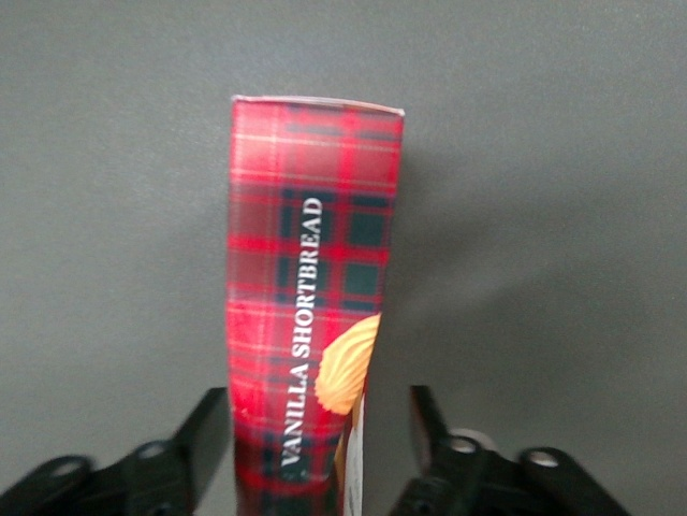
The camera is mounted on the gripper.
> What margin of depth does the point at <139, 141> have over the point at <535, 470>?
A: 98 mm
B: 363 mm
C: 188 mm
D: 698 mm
A: 98 mm
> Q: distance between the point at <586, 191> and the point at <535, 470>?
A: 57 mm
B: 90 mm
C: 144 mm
C: 144 mm
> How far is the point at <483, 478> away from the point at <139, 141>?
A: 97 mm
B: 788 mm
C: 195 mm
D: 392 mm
C: 195 mm
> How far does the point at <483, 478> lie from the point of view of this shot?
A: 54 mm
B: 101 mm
B: 101 mm
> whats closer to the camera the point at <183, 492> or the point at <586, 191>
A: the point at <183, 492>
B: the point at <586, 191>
A: the point at <183, 492>
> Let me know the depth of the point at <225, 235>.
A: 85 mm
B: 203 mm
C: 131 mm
B: 203 mm
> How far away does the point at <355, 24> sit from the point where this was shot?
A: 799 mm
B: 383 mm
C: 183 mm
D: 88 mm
C: 183 mm
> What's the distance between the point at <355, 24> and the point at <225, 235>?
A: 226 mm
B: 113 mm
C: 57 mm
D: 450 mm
B: 113 mm
